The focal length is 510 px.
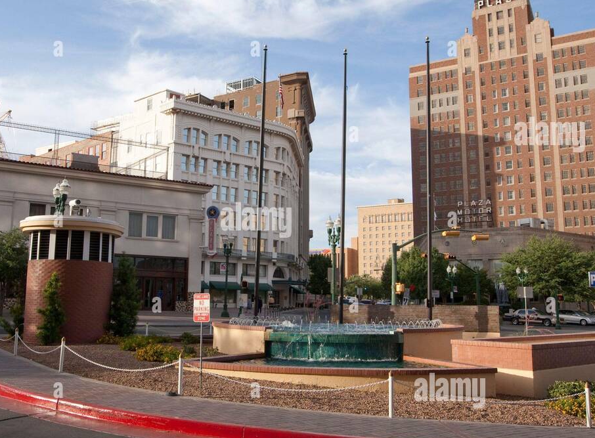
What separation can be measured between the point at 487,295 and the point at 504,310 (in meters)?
7.93

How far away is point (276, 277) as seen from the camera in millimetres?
73725

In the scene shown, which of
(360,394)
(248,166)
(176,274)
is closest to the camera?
(360,394)

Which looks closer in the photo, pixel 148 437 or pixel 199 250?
pixel 148 437

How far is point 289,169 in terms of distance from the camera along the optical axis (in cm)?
7860

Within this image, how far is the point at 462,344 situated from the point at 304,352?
173 inches

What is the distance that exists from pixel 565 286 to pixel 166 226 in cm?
4223

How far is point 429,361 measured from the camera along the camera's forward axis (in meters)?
13.5

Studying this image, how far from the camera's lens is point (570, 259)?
5687 centimetres

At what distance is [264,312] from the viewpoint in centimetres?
4504

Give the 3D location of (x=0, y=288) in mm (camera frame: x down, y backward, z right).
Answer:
(4884, -34340, -21026)

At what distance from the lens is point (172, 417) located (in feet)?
24.6

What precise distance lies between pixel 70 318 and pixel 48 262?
2.16 meters

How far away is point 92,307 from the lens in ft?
59.2

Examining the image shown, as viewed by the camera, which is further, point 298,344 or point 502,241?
point 502,241

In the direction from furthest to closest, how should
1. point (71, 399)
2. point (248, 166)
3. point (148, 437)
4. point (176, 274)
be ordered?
point (248, 166)
point (176, 274)
point (71, 399)
point (148, 437)

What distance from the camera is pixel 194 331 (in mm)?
25601

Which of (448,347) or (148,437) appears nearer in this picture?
(148,437)

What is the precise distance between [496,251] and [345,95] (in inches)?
2438

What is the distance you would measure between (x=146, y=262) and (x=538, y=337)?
36441 mm

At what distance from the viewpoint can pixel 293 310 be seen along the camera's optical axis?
6971cm

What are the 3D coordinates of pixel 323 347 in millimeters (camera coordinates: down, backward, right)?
(3774, -14872, 747)

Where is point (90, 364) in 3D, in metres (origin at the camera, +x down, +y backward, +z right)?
(3.89, -13.12, -5.57)
